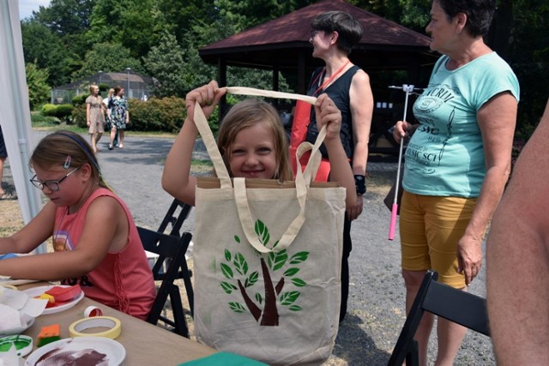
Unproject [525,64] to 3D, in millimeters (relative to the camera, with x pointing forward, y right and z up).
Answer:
(16484, 8286, 3909)

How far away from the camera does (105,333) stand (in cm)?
135

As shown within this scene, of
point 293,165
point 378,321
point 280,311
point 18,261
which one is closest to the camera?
point 280,311

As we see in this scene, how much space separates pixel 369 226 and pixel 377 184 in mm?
3038

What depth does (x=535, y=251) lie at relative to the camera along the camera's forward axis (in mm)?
697

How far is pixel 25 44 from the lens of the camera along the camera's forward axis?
62.8m

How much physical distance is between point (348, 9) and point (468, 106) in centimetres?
1076

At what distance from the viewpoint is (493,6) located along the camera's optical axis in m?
2.18

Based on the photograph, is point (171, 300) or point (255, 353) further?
point (171, 300)

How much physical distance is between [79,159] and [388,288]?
2.92m

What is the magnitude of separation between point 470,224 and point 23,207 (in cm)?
305

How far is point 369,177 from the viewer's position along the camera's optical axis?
1006 centimetres

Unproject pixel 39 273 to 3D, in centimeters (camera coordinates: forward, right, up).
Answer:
(185, -87, -33)

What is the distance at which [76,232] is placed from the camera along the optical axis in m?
2.13

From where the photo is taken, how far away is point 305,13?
484 inches

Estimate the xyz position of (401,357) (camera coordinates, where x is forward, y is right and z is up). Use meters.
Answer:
(1.64, 0.42, -0.57)

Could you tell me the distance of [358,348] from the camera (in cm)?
321

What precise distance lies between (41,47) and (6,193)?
61.9 meters

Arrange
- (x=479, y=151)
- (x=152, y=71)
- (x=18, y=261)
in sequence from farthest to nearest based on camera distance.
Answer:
(x=152, y=71) > (x=479, y=151) > (x=18, y=261)

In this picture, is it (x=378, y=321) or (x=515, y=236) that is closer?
(x=515, y=236)

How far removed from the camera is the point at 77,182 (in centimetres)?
214

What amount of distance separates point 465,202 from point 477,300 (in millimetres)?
778

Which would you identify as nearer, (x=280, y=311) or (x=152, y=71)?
(x=280, y=311)
